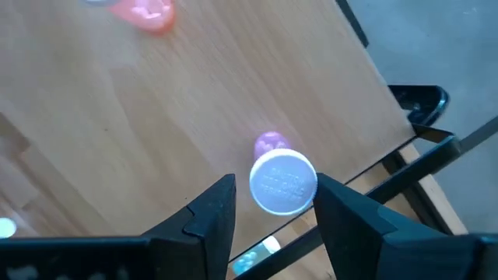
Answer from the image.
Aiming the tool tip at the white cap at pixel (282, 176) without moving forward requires 0 mm right and 10 mm up.
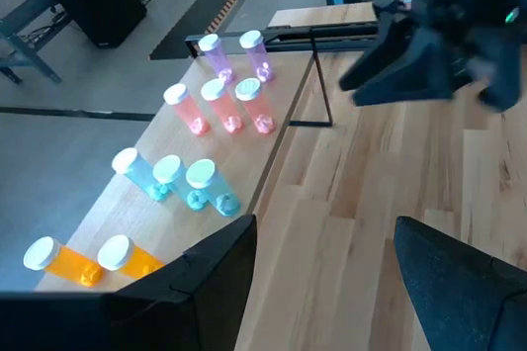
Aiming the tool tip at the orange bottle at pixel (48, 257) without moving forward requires 218 mm left and 96 mm down.
